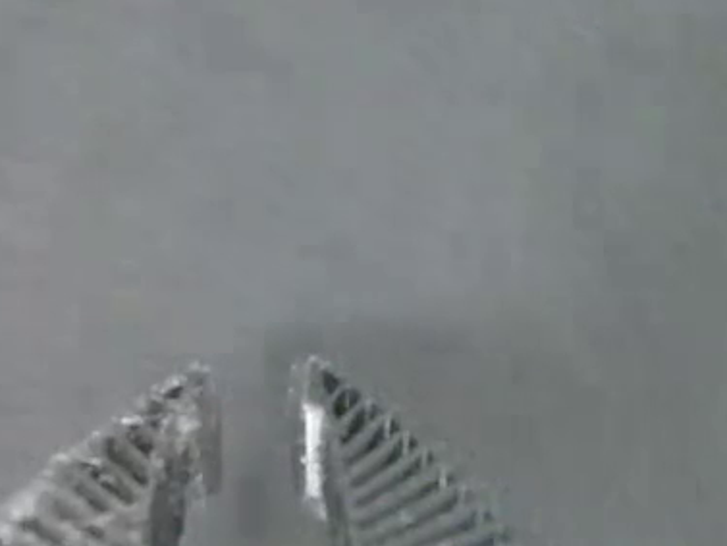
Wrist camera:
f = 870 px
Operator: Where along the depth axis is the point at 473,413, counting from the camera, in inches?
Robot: 6.5
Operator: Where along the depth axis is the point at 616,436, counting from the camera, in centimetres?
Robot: 17.3
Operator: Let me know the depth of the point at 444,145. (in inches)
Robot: 6.4
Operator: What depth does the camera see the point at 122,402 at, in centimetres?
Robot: 15.0
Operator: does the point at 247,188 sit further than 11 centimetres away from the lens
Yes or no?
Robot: yes
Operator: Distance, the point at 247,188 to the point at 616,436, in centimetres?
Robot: 8.5
